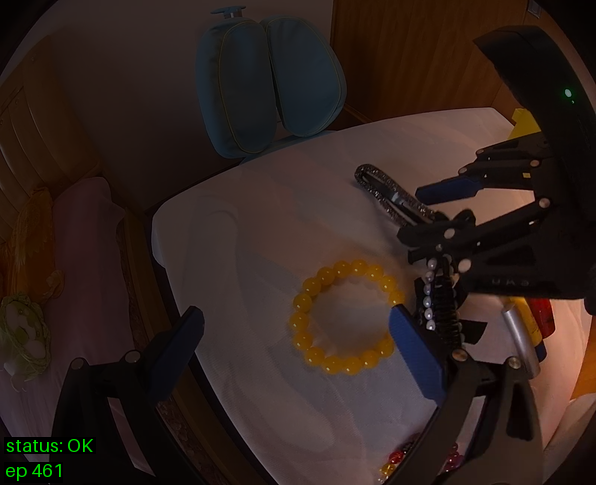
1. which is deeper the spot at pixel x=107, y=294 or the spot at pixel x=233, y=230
I think the spot at pixel x=107, y=294.
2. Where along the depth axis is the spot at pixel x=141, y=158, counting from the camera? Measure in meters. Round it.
About 0.74 metres.
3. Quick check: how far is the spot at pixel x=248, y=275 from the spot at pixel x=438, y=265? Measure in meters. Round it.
~0.12 metres
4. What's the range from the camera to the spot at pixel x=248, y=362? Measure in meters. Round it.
The camera is 0.12 metres from the spot at pixel x=248, y=362.
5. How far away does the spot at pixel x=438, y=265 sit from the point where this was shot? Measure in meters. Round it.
The spot at pixel x=438, y=265 sits about 0.12 metres away.
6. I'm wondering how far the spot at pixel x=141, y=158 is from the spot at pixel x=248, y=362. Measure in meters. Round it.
It's about 0.97 metres.
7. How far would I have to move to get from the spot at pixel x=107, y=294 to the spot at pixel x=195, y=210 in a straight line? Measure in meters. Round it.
approx 0.44 metres
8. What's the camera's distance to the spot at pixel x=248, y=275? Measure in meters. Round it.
Looks like 0.15 metres.
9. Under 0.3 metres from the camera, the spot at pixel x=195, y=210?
Yes
